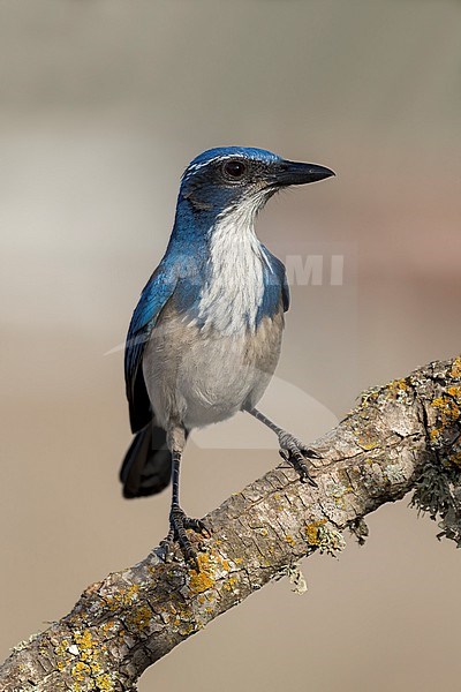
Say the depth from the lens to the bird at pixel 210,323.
Roughly 0.554 m.

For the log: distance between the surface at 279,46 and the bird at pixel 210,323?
Roughly 0.147 m.

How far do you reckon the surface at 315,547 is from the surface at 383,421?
Roughly 0.049 m.

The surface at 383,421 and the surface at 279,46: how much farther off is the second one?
Roughly 0.129 m.

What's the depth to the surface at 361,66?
Roughly 0.660 m.

